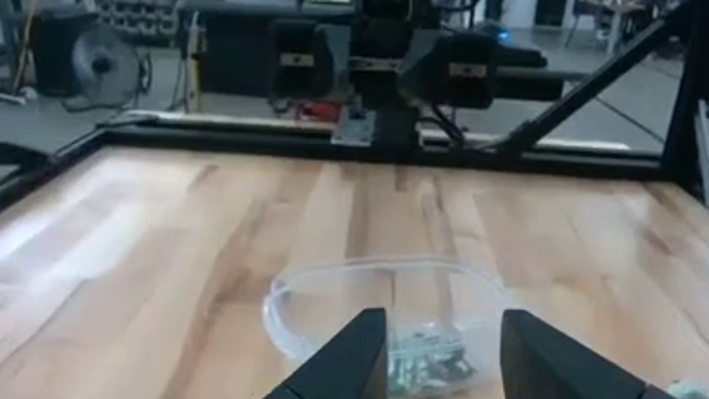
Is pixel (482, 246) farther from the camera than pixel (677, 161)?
No
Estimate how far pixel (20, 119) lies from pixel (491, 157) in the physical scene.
Pixel (491, 157) and pixel (20, 119) are 319.1 centimetres apart.
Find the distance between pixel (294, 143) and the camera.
The estimated depth of pixel (294, 143) from the camera is 72.1 centimetres.
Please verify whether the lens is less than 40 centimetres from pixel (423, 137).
No
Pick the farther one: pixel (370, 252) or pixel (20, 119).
Comparing pixel (370, 252) with pixel (20, 119), the object at greater depth is pixel (20, 119).
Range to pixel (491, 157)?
The depth at pixel (491, 157) is 70.9 centimetres.
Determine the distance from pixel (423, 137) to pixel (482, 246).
The distance from pixel (423, 137) to pixel (482, 246) is 24.5 centimetres.
